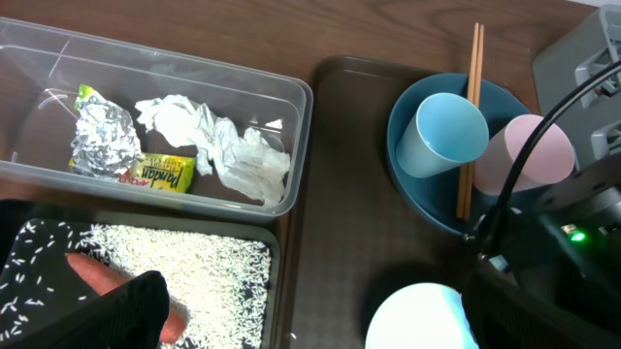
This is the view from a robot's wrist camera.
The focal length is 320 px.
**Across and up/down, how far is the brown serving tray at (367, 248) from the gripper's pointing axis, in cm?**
6.0 to the right, then 15.4 down

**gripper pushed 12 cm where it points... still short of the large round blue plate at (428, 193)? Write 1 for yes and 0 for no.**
1

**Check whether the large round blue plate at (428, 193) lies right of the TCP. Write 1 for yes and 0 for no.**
1

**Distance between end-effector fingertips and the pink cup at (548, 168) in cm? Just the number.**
32.8

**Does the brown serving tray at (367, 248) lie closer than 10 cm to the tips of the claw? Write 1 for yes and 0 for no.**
0

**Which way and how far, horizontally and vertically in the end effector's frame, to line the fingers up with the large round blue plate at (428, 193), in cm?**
13.7 to the right, then 11.2 down

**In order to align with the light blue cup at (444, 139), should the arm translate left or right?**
right

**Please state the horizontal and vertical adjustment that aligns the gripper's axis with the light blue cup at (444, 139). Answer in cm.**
15.0 to the right, then 4.8 down

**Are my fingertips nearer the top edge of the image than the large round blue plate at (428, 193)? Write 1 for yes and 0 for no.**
0

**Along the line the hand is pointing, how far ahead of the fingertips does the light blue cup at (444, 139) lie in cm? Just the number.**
26.8

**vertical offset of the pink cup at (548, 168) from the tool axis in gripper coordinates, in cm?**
6.1 down

